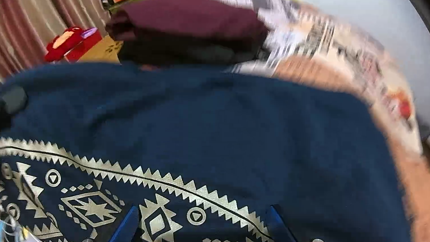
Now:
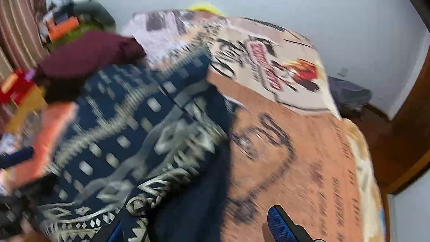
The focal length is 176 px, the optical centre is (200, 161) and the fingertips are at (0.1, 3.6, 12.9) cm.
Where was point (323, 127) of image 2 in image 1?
[425, 182]
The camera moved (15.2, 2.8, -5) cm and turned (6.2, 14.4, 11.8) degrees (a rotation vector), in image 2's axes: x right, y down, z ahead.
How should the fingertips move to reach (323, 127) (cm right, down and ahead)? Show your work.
Same point in image 1: (425, 182)
Lens distortion: too large to triangulate
Depth ≈ 23.7 cm
Right of the camera ≈ 20.6 cm
Down from the camera ≈ -5.6 cm
Offset = (right, down, depth) - fingertips = (20.6, -5.6, 23.7) - (0.1, 3.6, 12.9) = (20.5, -9.2, 10.8) cm
Is that point where the fingertips would close? no
